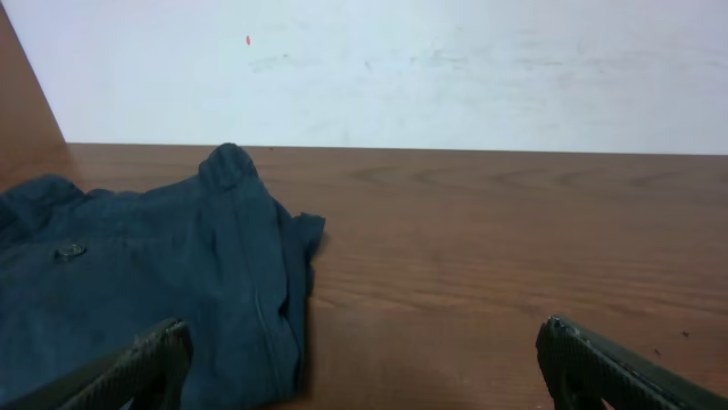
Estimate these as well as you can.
tool tip to the cloth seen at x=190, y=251: 23.4 cm.
